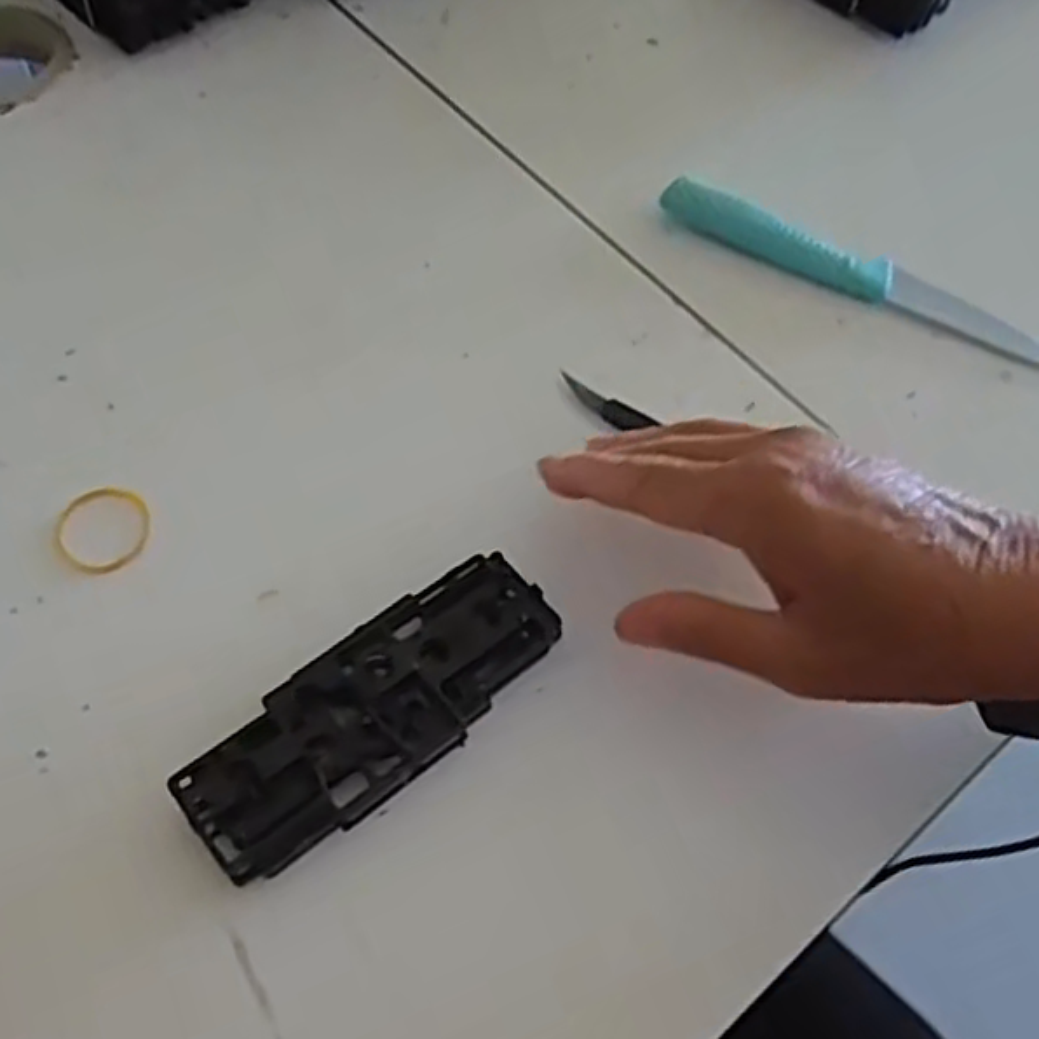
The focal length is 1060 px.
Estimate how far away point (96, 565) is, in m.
0.36
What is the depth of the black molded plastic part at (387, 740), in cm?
32.5
